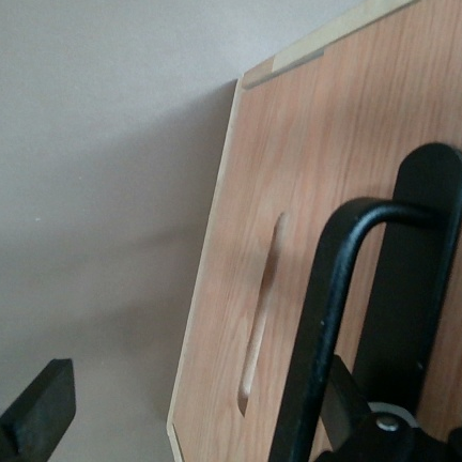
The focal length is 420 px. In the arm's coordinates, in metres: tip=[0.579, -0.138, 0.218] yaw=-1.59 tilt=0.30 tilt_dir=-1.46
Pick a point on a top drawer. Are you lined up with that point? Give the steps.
Top drawer: pixel (393, 163)
Spot straight below the gripper: (139, 242)
Offset right in the image ≈ 0.073 m
Offset up in the image ≈ 0.070 m
Image right, in the arm's axes = (cos(yaw), sin(yaw)) = (cos(-1.59), sin(-1.59)) = (-0.019, -1.000)
Image up, in the arm's axes = (-sin(yaw), cos(yaw)) = (1.000, -0.019)
Move = offset right * image right + offset up * image up = 0.073 * (-0.019, -1.000) + 0.070 * (1.000, -0.019) = (0.069, -0.074) m
Goal = tip + move = (0.579, -0.138) + (0.069, -0.074) = (0.648, -0.212) m
Length of the move = sqrt(0.069^2 + (-0.074)^2) = 0.101 m
Lined up (within 0.02 m)? 0.101 >= 0.02, so no
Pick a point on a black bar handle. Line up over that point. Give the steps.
Black bar handle: pixel (328, 323)
Spot straight below the gripper: (139, 242)
Offset right in the image ≈ 0.030 m
Offset up in the image ≈ 0.025 m, after correcting for the viewing angle (in raw pixels, the point is below the landing spot)
Image right, in the arm's axes = (cos(yaw), sin(yaw)) = (cos(-1.59), sin(-1.59)) = (-0.019, -1.000)
Image up, in the arm's axes = (-sin(yaw), cos(yaw)) = (1.000, -0.019)
Move = offset right * image right + offset up * image up = 0.030 * (-0.019, -1.000) + 0.025 * (1.000, -0.019) = (0.024, -0.030) m
Goal = tip + move = (0.579, -0.138) + (0.024, -0.030) = (0.603, -0.168) m
Length of the move = sqrt(0.024^2 + (-0.030)^2) = 0.038 m
Lined up before the move (within 0.02 m)? 0.038 >= 0.02, so no
